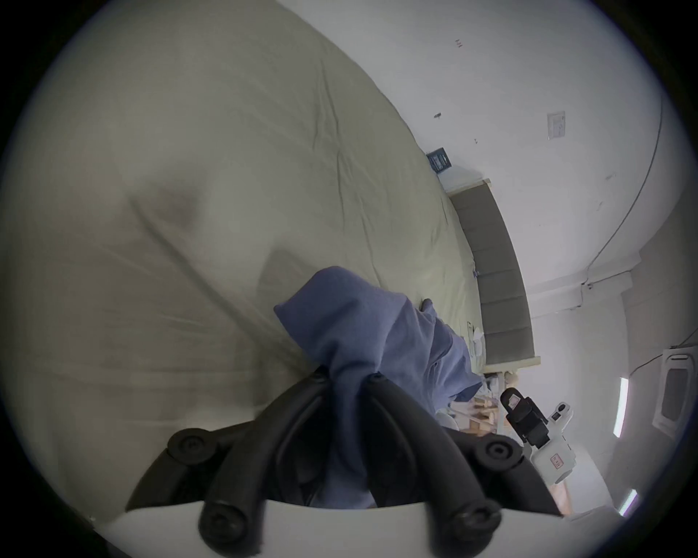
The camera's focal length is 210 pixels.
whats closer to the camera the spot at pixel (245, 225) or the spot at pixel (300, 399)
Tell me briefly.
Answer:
Should be the spot at pixel (300, 399).
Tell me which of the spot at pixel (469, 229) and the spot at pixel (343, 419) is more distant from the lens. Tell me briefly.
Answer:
The more distant is the spot at pixel (469, 229).
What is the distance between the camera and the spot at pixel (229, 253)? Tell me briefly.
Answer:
Estimated at 9.6 cm.
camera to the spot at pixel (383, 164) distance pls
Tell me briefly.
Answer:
It's roughly 31.2 cm from the lens.
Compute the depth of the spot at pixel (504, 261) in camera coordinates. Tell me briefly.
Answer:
Looks like 94.1 cm.
